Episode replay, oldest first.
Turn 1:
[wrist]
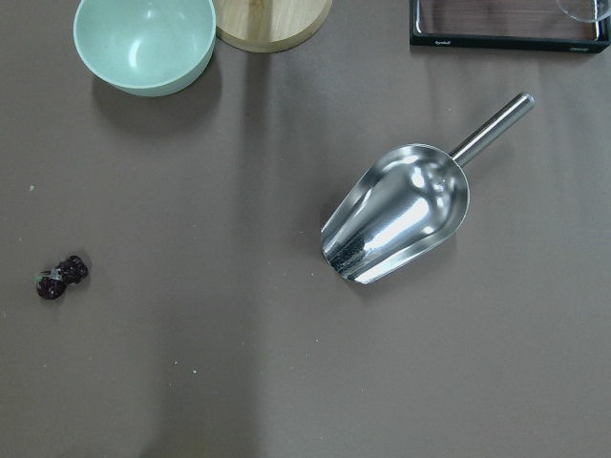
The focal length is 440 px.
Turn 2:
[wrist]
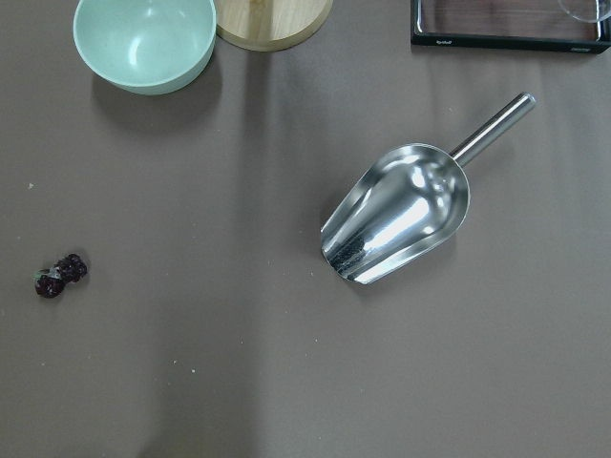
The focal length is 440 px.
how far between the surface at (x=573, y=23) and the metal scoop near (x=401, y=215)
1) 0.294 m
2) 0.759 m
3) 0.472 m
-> 1
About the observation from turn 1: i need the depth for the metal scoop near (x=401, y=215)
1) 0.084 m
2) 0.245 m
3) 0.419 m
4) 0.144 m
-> 3
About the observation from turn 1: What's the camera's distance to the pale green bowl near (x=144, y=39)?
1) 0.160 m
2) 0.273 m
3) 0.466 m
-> 3
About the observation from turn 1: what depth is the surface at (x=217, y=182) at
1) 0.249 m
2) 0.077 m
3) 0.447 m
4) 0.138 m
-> 3
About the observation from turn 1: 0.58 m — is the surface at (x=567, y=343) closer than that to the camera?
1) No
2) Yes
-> 2
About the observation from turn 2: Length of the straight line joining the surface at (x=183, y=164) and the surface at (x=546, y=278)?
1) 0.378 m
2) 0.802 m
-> 1
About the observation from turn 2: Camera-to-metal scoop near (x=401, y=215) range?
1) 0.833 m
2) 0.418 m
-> 2
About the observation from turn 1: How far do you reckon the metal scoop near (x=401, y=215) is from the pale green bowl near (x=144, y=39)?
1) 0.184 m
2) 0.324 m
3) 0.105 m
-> 2
